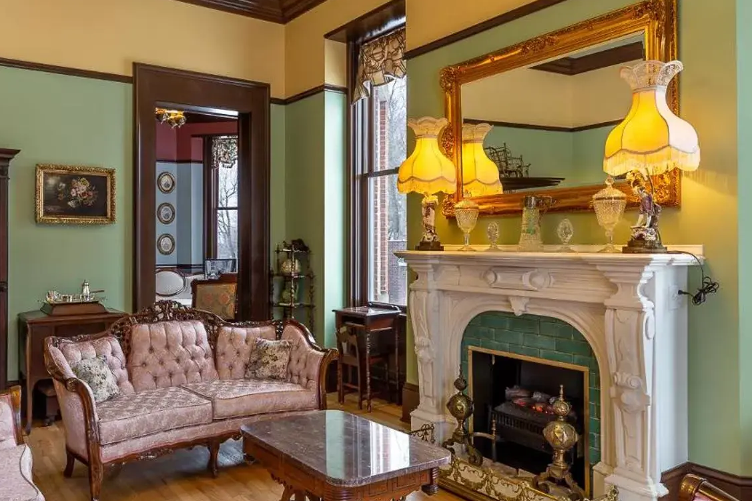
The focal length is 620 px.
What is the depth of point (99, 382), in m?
3.840
